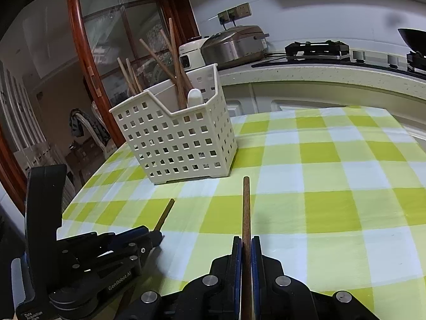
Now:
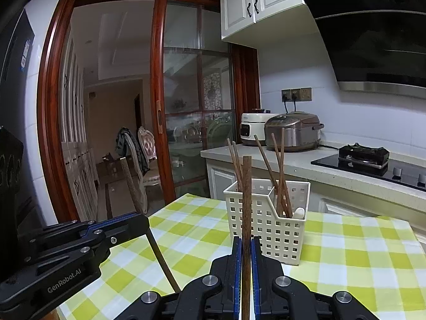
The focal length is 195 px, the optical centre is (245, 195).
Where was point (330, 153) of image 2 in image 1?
[279, 57]
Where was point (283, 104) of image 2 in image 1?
[222, 26]
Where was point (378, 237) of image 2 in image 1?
[347, 126]
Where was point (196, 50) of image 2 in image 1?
[118, 6]
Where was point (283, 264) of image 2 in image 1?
[209, 179]
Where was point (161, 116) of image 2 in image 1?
[96, 80]
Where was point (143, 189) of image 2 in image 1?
hidden
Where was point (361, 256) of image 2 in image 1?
[325, 150]
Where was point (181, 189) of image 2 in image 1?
hidden
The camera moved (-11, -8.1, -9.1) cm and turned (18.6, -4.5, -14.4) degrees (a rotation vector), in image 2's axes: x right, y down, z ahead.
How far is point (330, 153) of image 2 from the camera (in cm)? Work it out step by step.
Same point in image 1: (279, 57)
Lens distortion: too large to triangulate
Depth ≈ 96.9 cm
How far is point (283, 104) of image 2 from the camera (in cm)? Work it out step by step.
Same point in image 1: (222, 26)
Lens distortion: too large to triangulate
Depth ≈ 133.3 cm
